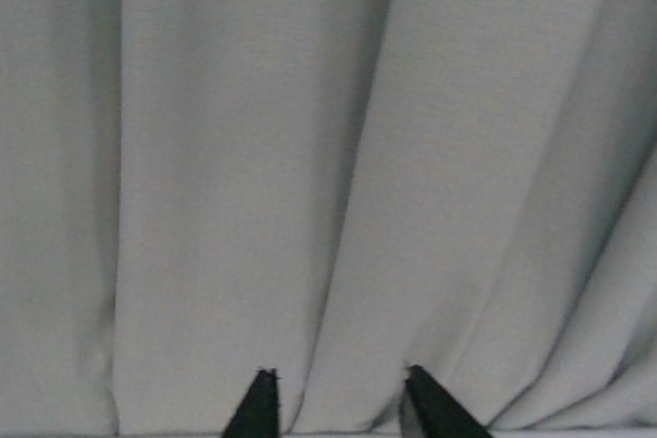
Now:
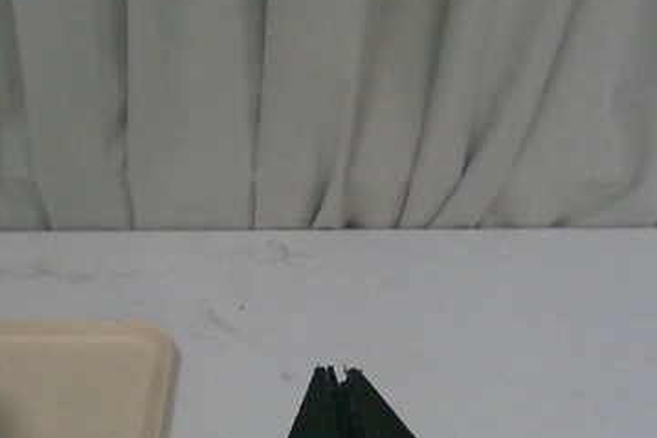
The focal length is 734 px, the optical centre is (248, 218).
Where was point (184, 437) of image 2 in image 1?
out of view
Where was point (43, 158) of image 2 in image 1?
out of view
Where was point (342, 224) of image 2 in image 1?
hidden
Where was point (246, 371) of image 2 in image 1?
out of view
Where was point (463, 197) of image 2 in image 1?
[602, 405]
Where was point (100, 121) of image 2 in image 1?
[72, 320]
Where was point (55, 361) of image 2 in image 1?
out of view
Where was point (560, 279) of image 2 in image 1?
out of view
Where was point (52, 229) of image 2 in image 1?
out of view
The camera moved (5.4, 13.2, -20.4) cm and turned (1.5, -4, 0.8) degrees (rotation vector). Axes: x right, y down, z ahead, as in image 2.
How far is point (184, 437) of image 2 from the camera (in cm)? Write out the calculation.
Match in image 1: out of view, so can't triangulate
Estimated depth ≈ 43.4 cm
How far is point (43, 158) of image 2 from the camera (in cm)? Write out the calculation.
Match in image 1: out of view, so can't triangulate
Estimated depth ≈ 57.1 cm
